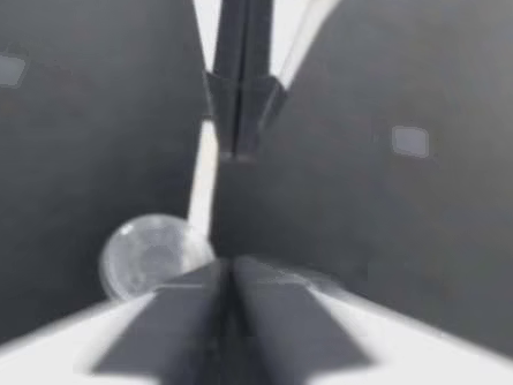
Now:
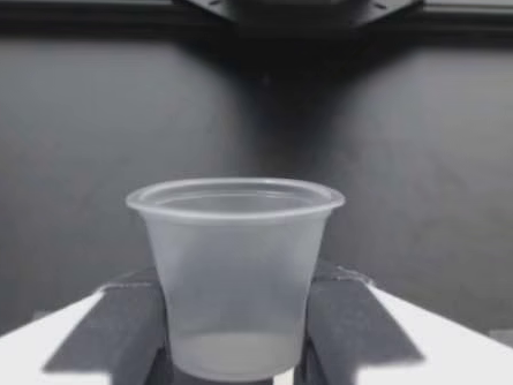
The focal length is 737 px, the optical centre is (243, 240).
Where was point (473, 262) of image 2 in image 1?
[393, 58]
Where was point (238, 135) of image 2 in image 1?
out of view
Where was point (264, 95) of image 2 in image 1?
out of view
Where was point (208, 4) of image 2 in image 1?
out of view
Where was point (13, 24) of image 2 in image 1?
out of view
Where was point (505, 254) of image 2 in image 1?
[424, 55]
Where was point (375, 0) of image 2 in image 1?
out of view
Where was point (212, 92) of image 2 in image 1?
out of view
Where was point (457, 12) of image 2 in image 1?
out of view
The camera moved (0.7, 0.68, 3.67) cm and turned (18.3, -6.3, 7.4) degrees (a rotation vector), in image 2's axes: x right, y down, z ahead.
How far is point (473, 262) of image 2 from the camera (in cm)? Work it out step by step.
Same point in image 1: (393, 58)
Lens distortion: small
With the camera's turn undone = (393, 58) rotated by (-18.3, 6.3, -7.4) degrees = (464, 272)
Parallax in y = 272 − 262 = 10 px
Pixels from centre = 272 − 240 = 32 px
Depth = (focal length × move down − pixels from centre × move ahead) / parallax = (737 × 0.68 − 32 × 3.67) / 10 = (501.16 − 117.44) / 10 = 383.72 / 10 = 38.4 cm
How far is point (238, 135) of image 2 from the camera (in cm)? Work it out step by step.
Same point in image 1: out of view, so can't triangulate
Depth ≈ 47.2 cm
